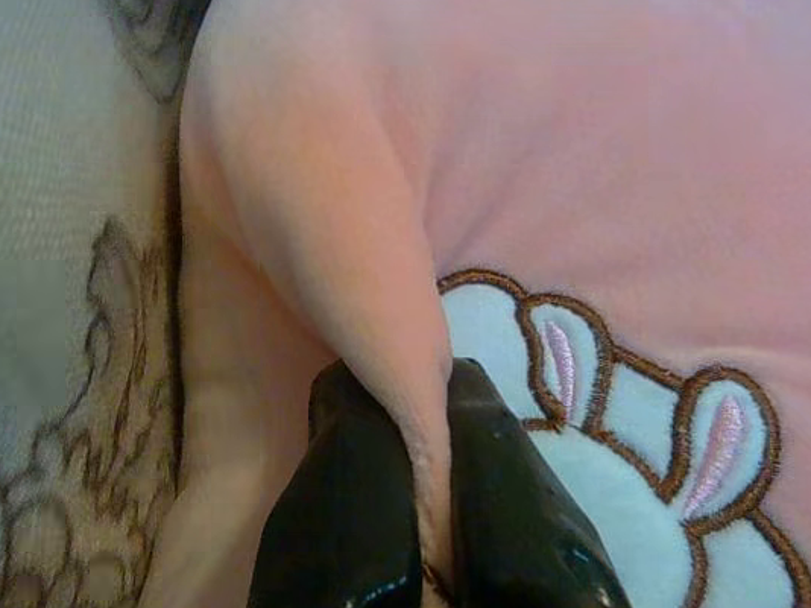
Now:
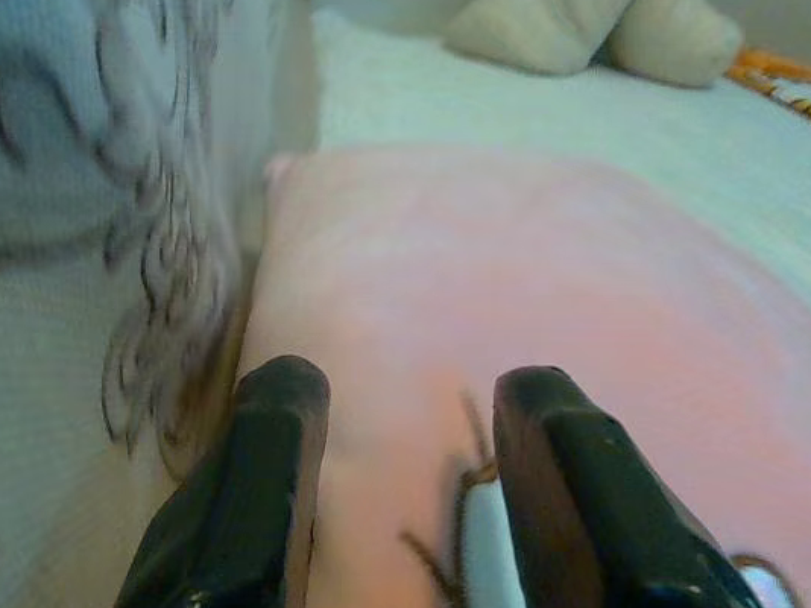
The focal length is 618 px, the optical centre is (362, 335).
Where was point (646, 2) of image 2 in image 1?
out of view
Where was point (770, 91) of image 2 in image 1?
out of view
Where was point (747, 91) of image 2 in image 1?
out of view
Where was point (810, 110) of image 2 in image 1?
out of view
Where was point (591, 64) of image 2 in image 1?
out of view
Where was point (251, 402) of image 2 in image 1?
on the gripper
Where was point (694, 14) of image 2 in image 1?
out of view
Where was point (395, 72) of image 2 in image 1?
out of view
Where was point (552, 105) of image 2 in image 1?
out of view
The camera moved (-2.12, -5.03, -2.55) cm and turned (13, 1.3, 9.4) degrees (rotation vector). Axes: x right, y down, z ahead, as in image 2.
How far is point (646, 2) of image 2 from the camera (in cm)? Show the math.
Match in image 1: out of view, so can't triangulate
Depth by eye: about 98.7 cm
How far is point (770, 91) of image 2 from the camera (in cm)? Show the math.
Match in image 1: out of view, so can't triangulate
Depth by eye: about 108.3 cm
